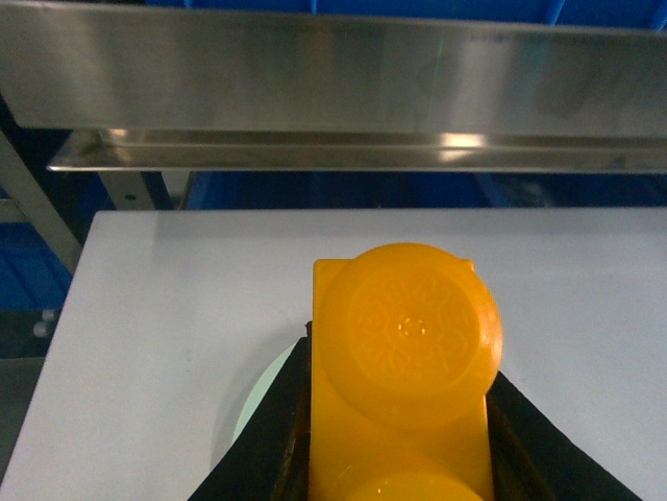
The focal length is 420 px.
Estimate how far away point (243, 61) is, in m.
0.227
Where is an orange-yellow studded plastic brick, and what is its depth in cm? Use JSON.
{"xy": [409, 333], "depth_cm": 6.6}
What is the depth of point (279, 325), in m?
0.303
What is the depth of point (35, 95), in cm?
23.4
